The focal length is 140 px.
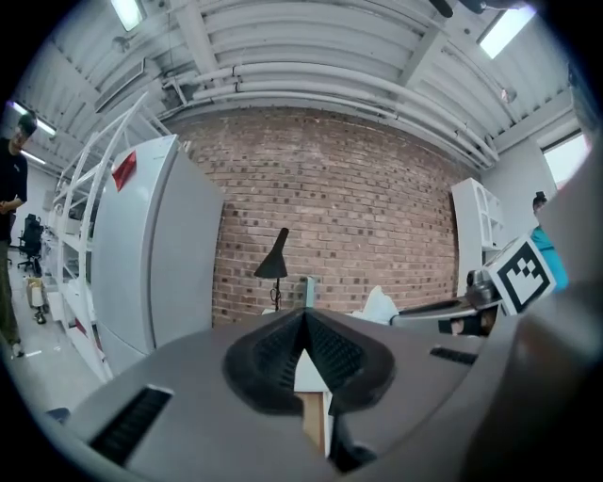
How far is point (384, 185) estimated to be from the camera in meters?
1.028

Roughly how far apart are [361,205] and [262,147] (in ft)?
2.979

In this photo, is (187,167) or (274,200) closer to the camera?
(187,167)

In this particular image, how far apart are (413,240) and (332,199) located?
755 millimetres

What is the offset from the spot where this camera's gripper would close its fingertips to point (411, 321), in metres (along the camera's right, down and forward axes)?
(0.114, 0.037, 0.014)

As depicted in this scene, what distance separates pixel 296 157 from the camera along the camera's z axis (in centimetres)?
100.7

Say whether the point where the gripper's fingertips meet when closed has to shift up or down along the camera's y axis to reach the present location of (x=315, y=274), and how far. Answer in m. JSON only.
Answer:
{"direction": "down", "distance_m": 0.167}

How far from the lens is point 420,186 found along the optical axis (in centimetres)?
105.8

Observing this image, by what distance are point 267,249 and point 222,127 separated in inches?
48.27

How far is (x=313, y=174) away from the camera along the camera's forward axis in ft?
3.280

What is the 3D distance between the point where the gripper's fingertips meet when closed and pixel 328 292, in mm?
872

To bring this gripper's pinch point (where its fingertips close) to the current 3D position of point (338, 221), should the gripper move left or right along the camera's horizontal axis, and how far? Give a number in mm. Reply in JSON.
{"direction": "right", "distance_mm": 244}

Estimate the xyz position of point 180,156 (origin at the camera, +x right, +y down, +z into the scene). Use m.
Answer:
(-0.504, -0.350, 0.425)

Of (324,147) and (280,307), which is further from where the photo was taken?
(324,147)

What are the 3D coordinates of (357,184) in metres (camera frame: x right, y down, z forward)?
(0.423, -0.444, 1.013)

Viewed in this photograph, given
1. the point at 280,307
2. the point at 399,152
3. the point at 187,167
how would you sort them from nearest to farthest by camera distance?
the point at 187,167 → the point at 280,307 → the point at 399,152

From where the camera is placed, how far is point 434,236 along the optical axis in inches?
39.95

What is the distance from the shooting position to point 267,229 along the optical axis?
3.077 ft

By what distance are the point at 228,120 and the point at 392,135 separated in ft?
5.343

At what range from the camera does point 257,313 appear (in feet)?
2.851

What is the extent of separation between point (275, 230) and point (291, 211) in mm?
170

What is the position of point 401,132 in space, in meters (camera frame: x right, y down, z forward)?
(1.072, -1.184, 1.123)

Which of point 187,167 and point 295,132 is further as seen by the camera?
point 295,132

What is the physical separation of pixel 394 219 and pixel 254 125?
1.436 meters

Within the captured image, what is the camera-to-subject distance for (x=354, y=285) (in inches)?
36.60

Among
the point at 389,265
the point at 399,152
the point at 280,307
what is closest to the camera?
the point at 280,307

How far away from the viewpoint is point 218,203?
80.3 centimetres
